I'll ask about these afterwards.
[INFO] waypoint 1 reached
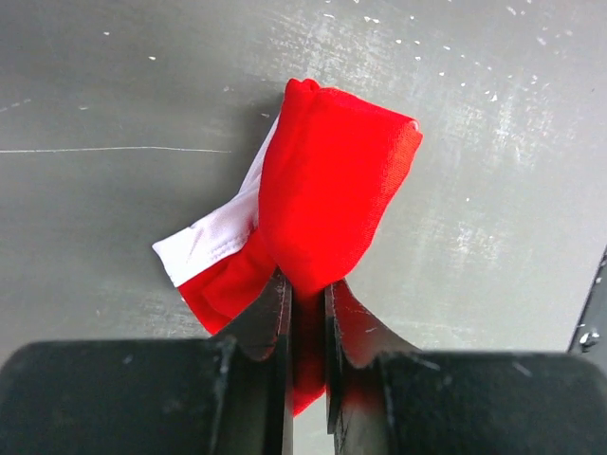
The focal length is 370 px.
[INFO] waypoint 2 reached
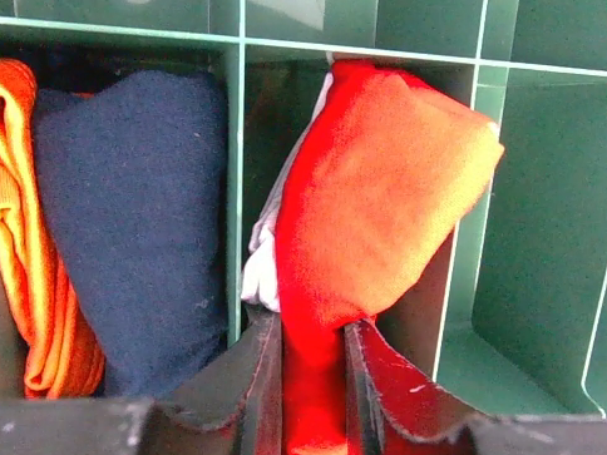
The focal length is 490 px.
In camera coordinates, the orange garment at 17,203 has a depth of 11.9 centimetres.
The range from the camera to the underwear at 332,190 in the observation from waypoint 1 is 11.1 centimetres.
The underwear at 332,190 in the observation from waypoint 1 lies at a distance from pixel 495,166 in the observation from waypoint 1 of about 13.9 centimetres.
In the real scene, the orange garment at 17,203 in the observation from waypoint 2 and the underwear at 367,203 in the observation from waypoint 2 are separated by 8.4 centimetres, point to point.
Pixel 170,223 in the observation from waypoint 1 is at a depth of 15.6 centimetres.
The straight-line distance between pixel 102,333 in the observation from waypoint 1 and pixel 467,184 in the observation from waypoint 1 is 19.4 centimetres.
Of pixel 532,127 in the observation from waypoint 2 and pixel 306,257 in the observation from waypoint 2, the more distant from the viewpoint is pixel 532,127 in the observation from waypoint 2.
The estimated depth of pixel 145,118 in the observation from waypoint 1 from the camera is 14.4 centimetres.
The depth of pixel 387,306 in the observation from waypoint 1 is 20.3 centimetres.
